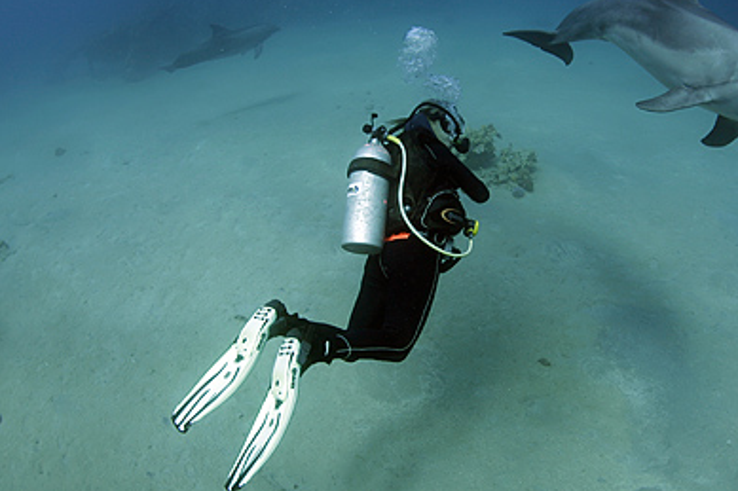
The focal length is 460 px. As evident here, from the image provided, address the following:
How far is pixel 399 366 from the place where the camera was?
4749 millimetres

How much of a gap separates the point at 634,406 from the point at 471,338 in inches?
66.8

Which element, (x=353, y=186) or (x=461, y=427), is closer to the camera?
(x=353, y=186)

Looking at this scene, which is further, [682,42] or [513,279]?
[513,279]

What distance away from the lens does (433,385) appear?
4515mm

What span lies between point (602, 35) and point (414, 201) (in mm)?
4383

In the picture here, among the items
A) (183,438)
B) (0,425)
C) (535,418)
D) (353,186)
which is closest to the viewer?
(353,186)

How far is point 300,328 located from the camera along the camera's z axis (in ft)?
10.7

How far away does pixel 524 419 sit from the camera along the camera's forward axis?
4.12m

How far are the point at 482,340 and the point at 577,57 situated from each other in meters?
19.1

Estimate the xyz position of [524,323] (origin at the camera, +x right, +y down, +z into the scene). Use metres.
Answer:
(1.76, 0.87, 4.90)

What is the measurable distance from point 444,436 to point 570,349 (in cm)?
161

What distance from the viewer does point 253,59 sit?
22.0m

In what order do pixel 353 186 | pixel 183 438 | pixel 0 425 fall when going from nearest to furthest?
pixel 353 186 < pixel 183 438 < pixel 0 425

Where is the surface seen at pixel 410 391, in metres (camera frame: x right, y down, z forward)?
(0.45, 1.42, 4.53)

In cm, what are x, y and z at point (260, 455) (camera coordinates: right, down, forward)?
(-59, 123, 291)

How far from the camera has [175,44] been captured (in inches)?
985

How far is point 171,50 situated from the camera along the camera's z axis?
81.1ft

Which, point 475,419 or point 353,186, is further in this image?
point 475,419

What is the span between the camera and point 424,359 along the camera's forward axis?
15.5 ft

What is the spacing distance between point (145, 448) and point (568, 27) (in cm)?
719

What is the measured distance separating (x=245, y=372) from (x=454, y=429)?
200cm

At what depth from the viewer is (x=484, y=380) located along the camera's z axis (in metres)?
4.45
